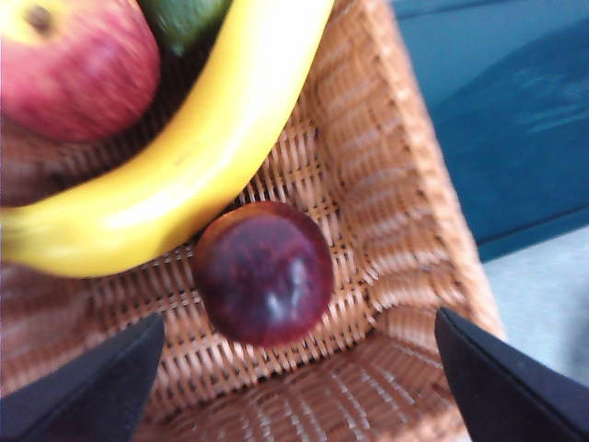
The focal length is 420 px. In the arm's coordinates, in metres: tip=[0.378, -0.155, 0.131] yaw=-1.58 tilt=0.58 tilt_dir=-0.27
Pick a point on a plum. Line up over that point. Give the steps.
Plum: at (264, 273)
Spot straight below the gripper: (289, 319)
Offset right in the picture ≈ -0.010 m
Offset up in the picture ≈ 0.017 m
Picture right, in the arm's axes = (cos(yaw), sin(yaw)) = (cos(-1.58), sin(-1.58)) = (-0.009, -1.000)
Picture up, in the arm's axes = (-sin(yaw), cos(yaw)) = (1.000, -0.009)
Move = offset right × picture right + offset up × picture up = -0.010 × (-0.009, -1.000) + 0.017 × (1.000, -0.009) = (0.017, 0.010) m
New position = tip + move = (0.378, -0.155) + (0.017, 0.010) = (0.395, -0.145) m
Length of the move = √(0.017² + 0.010²) = 0.01972 m
Lined up to begin with (within 0.02 m)? 0.01972 < 0.02, so yes
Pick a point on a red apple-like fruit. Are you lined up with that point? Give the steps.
Red apple-like fruit: at (78, 69)
Spot straight below the gripper: (289, 319)
Offset right in the picture ≈ -0.077 m
Offset up in the picture ≈ 0.087 m
Picture right, in the arm's axes = (cos(yaw), sin(yaw)) = (cos(-1.58), sin(-1.58)) = (-0.009, -1.000)
Picture up, in the arm's axes = (-sin(yaw), cos(yaw)) = (1.000, -0.009)
Move = offset right × picture right + offset up × picture up = -0.077 × (-0.009, -1.000) + 0.087 × (1.000, -0.009) = (0.088, 0.076) m
New position = tip + move = (0.378, -0.155) + (0.088, 0.076) = (0.466, -0.079) m
Length of the move = √(0.088² + 0.076²) = 0.116 m
Lined up (within 0.02 m)? 0.116 ≥ 0.02, so no
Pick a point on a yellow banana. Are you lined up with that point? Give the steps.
Yellow banana: at (176, 176)
Spot straight below the gripper: (289, 319)
Offset right in the picture ≈ -0.045 m
Offset up in the picture ≈ 0.057 m
Picture right, in the arm's axes = (cos(yaw), sin(yaw)) = (cos(-1.58), sin(-1.58)) = (-0.009, -1.000)
Picture up, in the arm's axes = (-sin(yaw), cos(yaw)) = (1.000, -0.009)
Move = offset right × picture right + offset up × picture up = -0.045 × (-0.009, -1.000) + 0.057 × (1.000, -0.009) = (0.057, 0.044) m
New position = tip + move = (0.378, -0.155) + (0.057, 0.044) = (0.435, -0.111) m
Length of the move = √(0.057² + 0.044²) = 0.072 m
Lined up (within 0.02 m)? 0.072 ≥ 0.02, so no
